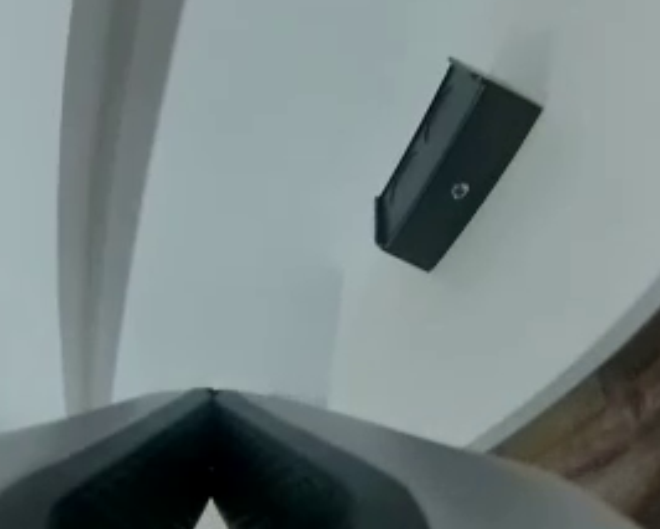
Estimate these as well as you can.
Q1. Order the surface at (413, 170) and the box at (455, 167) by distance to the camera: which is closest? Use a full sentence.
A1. Between the surface at (413, 170) and the box at (455, 167), the one more in the foreground is the box at (455, 167).

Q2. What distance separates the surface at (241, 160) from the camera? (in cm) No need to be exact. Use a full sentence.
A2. The surface at (241, 160) sits 78 cm from the camera.

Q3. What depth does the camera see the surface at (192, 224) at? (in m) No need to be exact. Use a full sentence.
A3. Relative to the camera, the surface at (192, 224) sits at a depth of 0.88 m.

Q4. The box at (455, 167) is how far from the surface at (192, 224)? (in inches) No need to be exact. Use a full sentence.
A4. Between the surface at (192, 224) and the box at (455, 167), the distance is 26 in.

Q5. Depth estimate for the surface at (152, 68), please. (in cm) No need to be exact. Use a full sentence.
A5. Relative to the camera, the surface at (152, 68) sits at a depth of 66 cm.

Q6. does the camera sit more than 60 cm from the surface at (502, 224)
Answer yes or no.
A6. no

